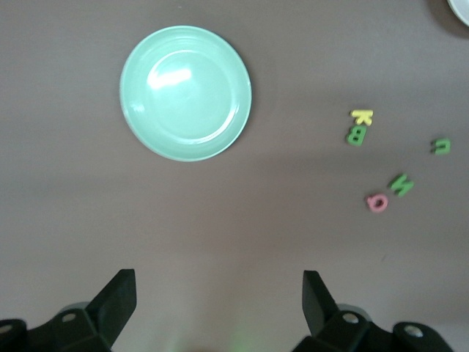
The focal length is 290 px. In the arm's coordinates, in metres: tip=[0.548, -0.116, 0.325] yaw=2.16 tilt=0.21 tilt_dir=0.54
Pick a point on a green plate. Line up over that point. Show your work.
Green plate: pixel (186, 94)
Where the gripper would land: (232, 157)
Gap right in the picture ≈ -0.071 m
Gap up in the picture ≈ 0.105 m
Picture right, in the arm's axes = (cos(yaw), sin(yaw)) = (cos(2.16), sin(2.16)) = (-0.556, 0.831)
Picture up, in the arm's axes = (-sin(yaw), cos(yaw)) = (-0.831, -0.556)
Move = gap right × picture right + gap up × picture up = -0.071 × (-0.556, 0.831) + 0.105 × (-0.831, -0.556) = (-0.048, -0.117) m
New position = tip + move = (0.548, -0.116) + (-0.048, -0.117) = (0.500, -0.233) m
Distance to move = √((-0.048)² + (-0.117)²) = 0.126 m
Lined up before moving (within 0.02 m)? 0.126 ≥ 0.02, so no
